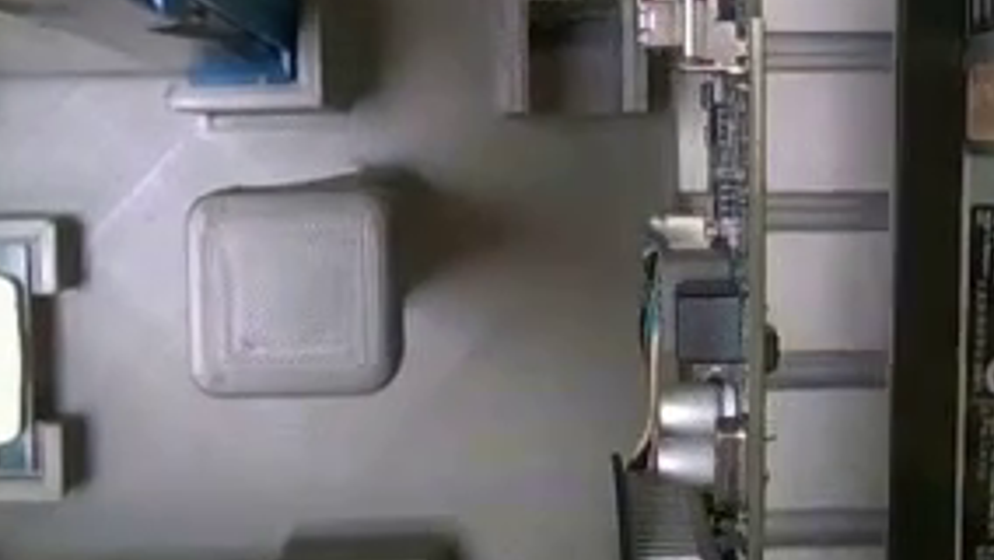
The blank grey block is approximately 30 millimeters in width.
